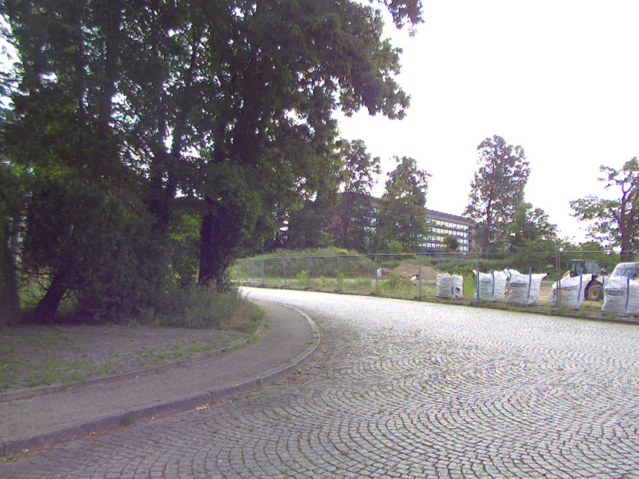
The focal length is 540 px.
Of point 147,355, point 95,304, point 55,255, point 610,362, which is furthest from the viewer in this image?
point 95,304

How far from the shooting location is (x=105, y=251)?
38.2ft

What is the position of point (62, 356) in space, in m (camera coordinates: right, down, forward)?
(-3.72, 1.63, 7.46)

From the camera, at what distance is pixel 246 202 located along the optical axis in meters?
14.8

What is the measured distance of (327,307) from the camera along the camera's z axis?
1861 cm

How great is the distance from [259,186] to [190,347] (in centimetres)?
825

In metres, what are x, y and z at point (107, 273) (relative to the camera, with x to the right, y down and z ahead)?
(-5.04, 0.78, 12.45)

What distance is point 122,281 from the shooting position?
39.8 ft

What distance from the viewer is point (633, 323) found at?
15.0 m

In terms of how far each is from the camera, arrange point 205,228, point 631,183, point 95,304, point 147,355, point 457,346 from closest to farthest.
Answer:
1. point 147,355
2. point 457,346
3. point 95,304
4. point 205,228
5. point 631,183

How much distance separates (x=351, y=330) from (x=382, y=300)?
8.48 m

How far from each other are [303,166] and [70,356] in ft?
48.4

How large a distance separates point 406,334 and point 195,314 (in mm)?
5021

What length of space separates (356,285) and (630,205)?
6189 centimetres

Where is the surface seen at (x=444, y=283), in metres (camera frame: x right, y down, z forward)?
(5.50, 1.89, 24.25)

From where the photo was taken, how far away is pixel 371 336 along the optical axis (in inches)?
466

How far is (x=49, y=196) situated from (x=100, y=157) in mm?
1422

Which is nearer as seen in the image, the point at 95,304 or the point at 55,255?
the point at 55,255

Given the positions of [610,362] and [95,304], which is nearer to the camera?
[610,362]

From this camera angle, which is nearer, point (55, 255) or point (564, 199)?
point (55, 255)

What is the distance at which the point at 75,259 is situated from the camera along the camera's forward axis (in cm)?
1176

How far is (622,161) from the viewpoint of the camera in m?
82.2

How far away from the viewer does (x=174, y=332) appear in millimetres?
10293
